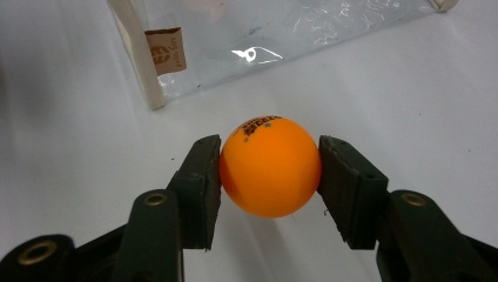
* **the orange ball aperture needed:** 1.3 inches.
